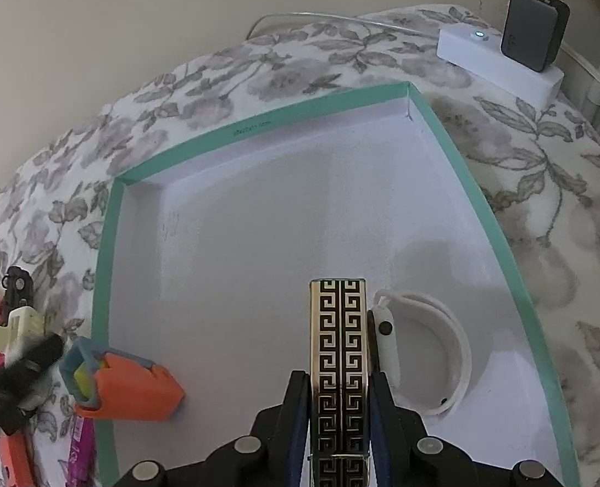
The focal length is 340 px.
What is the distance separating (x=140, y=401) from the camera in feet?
0.436

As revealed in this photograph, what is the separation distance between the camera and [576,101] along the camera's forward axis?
0.277m

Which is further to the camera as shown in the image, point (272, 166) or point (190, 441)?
point (272, 166)

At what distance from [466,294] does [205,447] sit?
0.532 ft

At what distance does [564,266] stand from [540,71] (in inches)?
6.65

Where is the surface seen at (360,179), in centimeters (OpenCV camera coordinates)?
(3.7, -4.1, 21.1)

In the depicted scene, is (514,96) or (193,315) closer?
(193,315)

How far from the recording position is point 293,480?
0.067 m

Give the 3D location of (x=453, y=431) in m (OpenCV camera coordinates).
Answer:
(0.071, 0.087, 0.128)

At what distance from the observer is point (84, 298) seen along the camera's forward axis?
0.228 metres

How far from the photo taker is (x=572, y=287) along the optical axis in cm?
14.7

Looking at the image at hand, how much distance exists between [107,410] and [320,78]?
0.292m

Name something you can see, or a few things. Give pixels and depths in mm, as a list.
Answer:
- gold-and-black key-pattern slim box [338,378]: 108 mm
- teal-rimmed white tray [106,263]: 204 mm

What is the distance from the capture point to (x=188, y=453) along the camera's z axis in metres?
0.153

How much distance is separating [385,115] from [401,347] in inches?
6.55

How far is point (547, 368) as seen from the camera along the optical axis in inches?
4.38

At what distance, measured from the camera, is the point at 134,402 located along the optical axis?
0.129 metres

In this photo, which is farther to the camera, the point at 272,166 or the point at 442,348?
the point at 272,166
